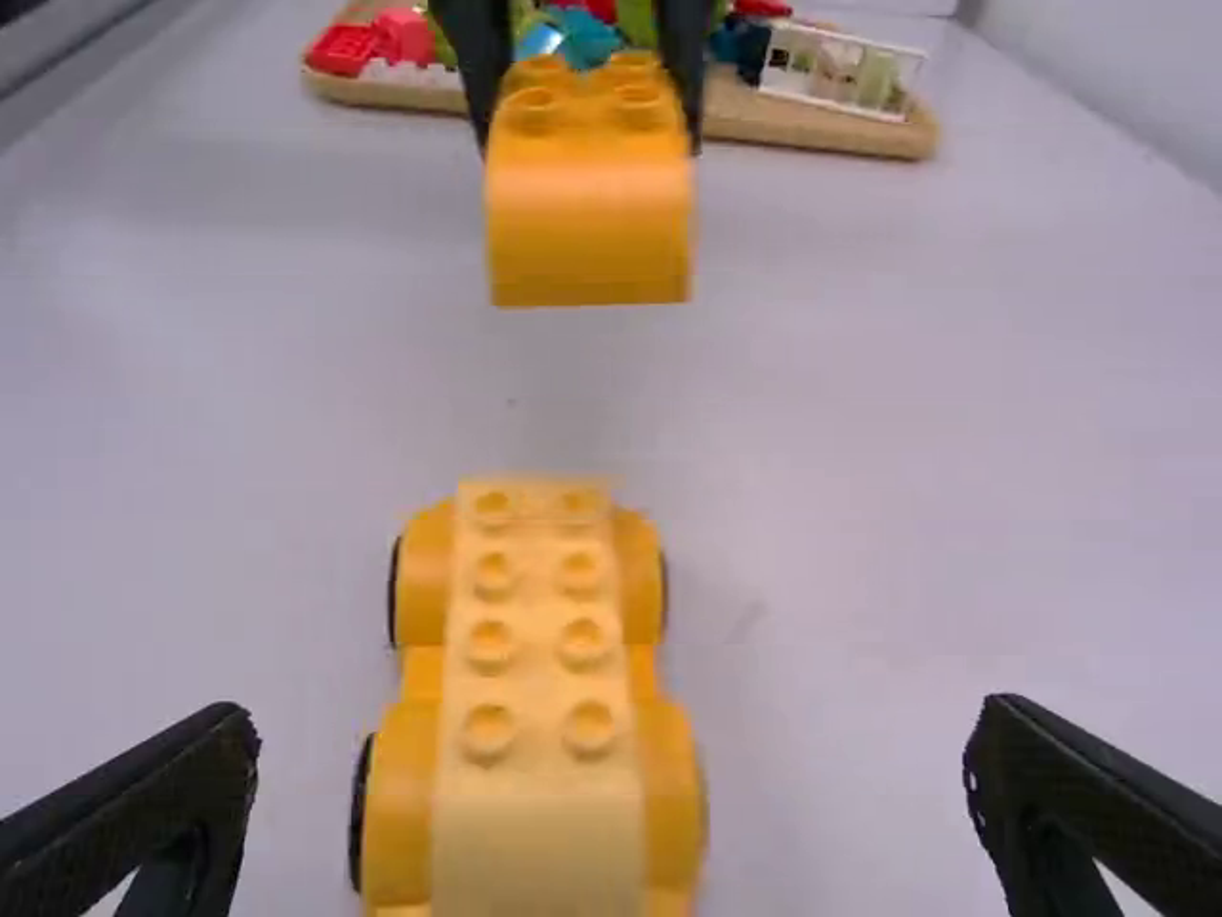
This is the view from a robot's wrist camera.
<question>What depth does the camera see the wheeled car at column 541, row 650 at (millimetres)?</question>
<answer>131 millimetres</answer>
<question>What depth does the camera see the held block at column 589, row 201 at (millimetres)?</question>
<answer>118 millimetres</answer>
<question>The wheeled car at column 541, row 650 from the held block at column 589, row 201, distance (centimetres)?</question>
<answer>7.5 centimetres</answer>
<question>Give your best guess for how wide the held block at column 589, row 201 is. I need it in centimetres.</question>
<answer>3.3 centimetres</answer>
